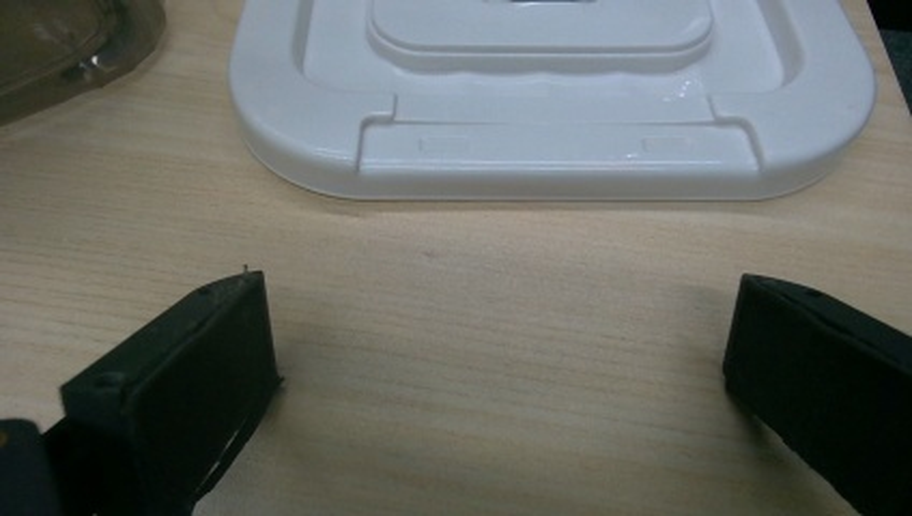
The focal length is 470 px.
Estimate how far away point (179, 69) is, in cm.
13.6
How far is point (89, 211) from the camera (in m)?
0.114
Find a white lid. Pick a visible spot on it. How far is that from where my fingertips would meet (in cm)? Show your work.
Where the fingertips would meet: pixel (492, 284), depth ≈ 11.2 cm
White lid: pixel (414, 99), depth ≈ 11.6 cm
Ahead = object depth - fingertip depth = 11.6 - 11.2 = 0.4 cm
Right of the fingertips ≈ -1.9 cm
Down from the fingertips ≈ -4.6 cm
Total distance = √(ahead² + right² + down²) = √(0.4² + (-1.9)² + (-4.6)²) = 5.0 cm
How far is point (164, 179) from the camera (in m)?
0.118
